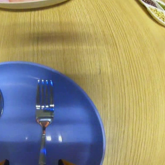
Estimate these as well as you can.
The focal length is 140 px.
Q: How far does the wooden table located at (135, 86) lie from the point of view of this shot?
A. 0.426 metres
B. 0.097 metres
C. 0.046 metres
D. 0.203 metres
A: D.
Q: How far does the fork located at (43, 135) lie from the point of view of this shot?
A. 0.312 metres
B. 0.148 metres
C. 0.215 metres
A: B.
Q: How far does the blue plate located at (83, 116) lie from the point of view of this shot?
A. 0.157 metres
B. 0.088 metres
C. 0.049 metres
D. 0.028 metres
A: A.
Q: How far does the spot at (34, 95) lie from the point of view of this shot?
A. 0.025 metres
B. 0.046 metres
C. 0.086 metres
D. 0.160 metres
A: D.
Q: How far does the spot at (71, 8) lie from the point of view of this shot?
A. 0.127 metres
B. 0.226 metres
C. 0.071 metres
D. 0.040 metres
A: B.
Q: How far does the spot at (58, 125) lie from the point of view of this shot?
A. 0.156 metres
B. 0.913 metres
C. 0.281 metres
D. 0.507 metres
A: A.
